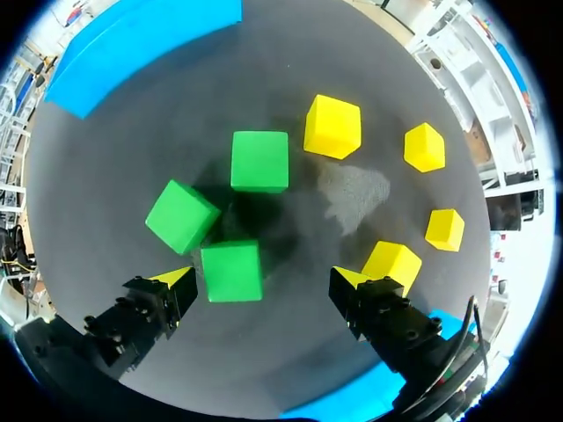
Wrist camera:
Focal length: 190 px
Depth of pixel <208, 200> from the viewer, in centimetres? -> 11.4 cm
Depth of pixel <265, 360> from the viewer, in centimetres? -> 11.0 cm
Depth of pixel <291, 156> from the viewer, in centimetres? -> 11.8 cm
Depth of pixel <420, 130> from the viewer, in centimetres? -> 10.6 cm
Depth of pixel <328, 189> from the viewer, in centimetres? -> 11.7 cm
Depth of pixel <166, 342> from the viewer, in centimetres? -> 10.7 cm
Find the depth of pixel <275, 220>. Give it in centimetres. -> 11.5 cm
